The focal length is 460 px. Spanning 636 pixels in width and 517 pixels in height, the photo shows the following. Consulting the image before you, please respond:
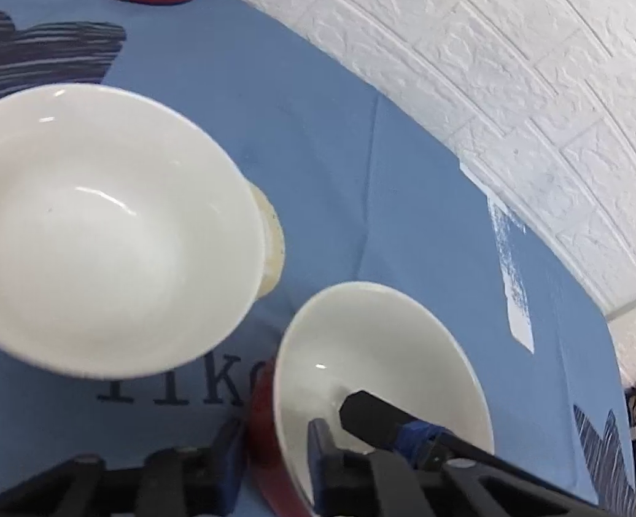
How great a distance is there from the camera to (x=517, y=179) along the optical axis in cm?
48.4

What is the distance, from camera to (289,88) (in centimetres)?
34.0

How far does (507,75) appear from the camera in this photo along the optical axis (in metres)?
0.40

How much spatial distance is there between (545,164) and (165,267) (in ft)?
1.45

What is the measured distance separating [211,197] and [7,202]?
0.253ft

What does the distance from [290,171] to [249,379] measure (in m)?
0.14

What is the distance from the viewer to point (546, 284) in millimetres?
462

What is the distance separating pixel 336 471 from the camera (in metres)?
0.10

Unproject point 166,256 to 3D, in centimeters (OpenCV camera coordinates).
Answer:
(-5.8, -0.2, 17.0)

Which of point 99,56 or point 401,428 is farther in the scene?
point 99,56

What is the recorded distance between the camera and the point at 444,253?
1.127 ft

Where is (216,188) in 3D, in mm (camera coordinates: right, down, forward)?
(-37, -27, 167)

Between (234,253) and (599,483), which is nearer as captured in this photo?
(234,253)

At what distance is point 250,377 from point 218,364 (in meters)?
0.01

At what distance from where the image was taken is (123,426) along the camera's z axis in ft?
0.48

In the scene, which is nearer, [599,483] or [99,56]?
[99,56]

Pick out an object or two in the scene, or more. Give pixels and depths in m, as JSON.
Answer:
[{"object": "red bowl", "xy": [281, 481], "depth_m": 0.125}]

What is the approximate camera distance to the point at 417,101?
0.45 metres
